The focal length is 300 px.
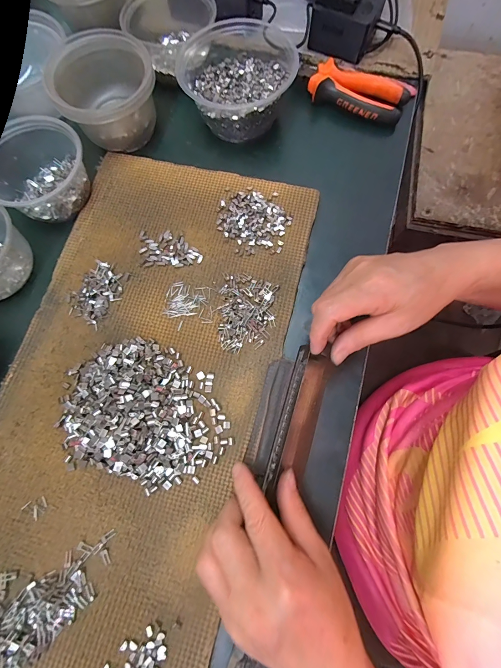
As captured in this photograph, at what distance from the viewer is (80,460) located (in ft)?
0.890

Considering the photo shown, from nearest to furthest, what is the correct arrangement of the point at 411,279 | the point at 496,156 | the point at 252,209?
the point at 411,279
the point at 252,209
the point at 496,156

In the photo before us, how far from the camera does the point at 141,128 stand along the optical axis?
353mm

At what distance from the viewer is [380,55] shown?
1.302 ft

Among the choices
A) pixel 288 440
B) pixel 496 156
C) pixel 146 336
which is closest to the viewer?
pixel 288 440

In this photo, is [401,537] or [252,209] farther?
[252,209]

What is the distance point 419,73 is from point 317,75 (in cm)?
14.1

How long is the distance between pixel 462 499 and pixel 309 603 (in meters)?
0.114

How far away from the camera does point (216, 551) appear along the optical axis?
198 mm

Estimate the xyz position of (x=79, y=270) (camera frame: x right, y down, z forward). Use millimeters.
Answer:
(-189, -70, 327)

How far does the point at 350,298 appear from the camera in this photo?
0.731 feet

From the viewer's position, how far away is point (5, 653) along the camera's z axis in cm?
23.1

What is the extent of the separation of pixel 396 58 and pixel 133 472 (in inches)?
23.20

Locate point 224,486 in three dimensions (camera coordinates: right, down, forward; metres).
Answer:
(-0.023, 0.135, 0.261)

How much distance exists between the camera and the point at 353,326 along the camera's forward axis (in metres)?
0.245

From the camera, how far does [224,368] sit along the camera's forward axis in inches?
11.56

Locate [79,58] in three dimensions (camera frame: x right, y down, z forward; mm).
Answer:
(-197, -318, 341)

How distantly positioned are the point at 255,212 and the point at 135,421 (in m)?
0.251

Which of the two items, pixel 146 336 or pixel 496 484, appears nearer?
pixel 496 484

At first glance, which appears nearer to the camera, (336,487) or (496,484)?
(496,484)

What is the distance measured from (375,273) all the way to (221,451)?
20.0cm

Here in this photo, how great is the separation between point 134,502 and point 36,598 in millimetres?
100

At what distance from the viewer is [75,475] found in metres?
0.270
